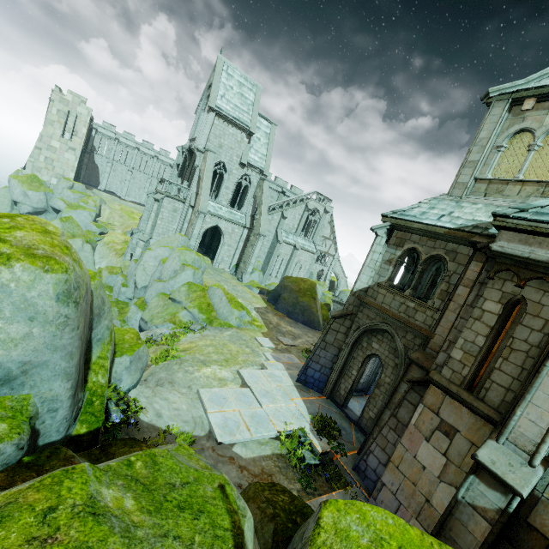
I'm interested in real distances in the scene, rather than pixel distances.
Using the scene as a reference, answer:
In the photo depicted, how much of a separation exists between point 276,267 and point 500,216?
31645 mm

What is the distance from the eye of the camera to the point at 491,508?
16.3 feet

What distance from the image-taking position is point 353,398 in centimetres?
1350

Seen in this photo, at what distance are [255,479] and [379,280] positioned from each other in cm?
834

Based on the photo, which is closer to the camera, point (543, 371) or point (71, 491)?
point (71, 491)

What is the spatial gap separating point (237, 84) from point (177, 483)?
3491 centimetres

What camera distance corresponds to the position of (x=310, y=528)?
2588 millimetres

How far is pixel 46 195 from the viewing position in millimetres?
39031

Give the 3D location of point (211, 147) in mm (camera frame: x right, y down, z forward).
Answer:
(-6654, -13353, 28969)

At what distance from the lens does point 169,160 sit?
59.6m

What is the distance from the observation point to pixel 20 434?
2922 mm

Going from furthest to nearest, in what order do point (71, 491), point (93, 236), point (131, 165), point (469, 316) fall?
point (131, 165)
point (93, 236)
point (469, 316)
point (71, 491)

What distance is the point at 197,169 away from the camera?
28891 mm

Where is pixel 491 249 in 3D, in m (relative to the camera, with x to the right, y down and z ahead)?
(5.24, -0.61, 6.64)

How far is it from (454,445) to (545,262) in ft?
15.2

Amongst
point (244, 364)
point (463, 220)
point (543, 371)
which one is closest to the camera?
point (543, 371)

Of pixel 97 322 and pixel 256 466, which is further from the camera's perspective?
pixel 256 466

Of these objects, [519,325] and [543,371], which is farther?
[519,325]

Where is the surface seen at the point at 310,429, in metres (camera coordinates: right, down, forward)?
(1.32, 5.62, 9.96)

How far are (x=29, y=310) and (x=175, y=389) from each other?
282 inches

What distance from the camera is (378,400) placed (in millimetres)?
10750

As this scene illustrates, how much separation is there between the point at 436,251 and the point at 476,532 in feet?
25.5

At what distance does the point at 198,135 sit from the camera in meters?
27.9
